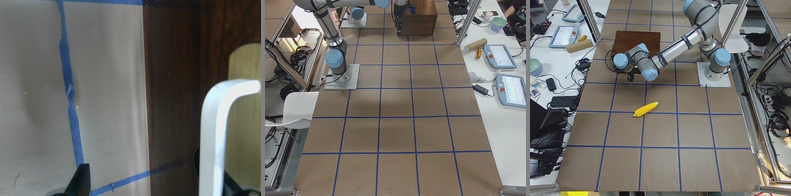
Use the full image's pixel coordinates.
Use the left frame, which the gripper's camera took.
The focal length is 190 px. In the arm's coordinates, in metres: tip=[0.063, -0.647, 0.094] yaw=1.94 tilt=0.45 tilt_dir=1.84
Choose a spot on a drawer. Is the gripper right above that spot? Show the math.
Drawer: at (172, 102)
Going straight down, the gripper lands at: (108, 132)
Error right in the picture ≈ 0.054 m
Error up in the picture ≈ 0.045 m
Picture right, in the arm's axes = (cos(yaw), sin(yaw)) = (cos(1.94), sin(1.94)) = (-0.361, 0.933)
Picture up, in the arm's axes = (-sin(yaw), cos(yaw)) = (-0.933, -0.361)
Move = error right · picture right + error up · picture up = 0.054 · (-0.361, 0.933) + 0.045 · (-0.933, -0.361) = (-0.061, 0.034) m
New position = tip + move = (0.063, -0.647) + (-0.061, 0.034) = (0.002, -0.613) m
Length of the move = √((-0.061)² + 0.034²) = 0.070 m
Lined up (within 0.02 m)? 0.070 ≥ 0.02, so no
